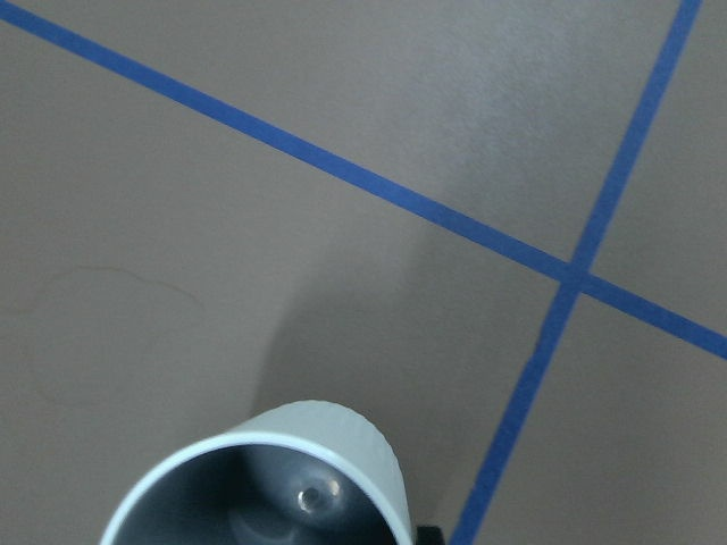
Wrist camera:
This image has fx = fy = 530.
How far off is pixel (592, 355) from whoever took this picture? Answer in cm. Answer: The photo places pixel (592, 355) at a depth of 24.3 cm.
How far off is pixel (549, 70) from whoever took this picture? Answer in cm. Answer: The photo places pixel (549, 70) at a depth of 26.3 cm.
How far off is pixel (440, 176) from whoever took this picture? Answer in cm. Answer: The photo places pixel (440, 176) at a depth of 25.6 cm.
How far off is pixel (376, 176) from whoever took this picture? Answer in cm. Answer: The photo places pixel (376, 176) at a depth of 25.7 cm.
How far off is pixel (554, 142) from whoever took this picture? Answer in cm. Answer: The photo places pixel (554, 142) at a depth of 25.8 cm.
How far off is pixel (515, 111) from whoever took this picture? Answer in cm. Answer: The photo places pixel (515, 111) at a depth of 26.0 cm.
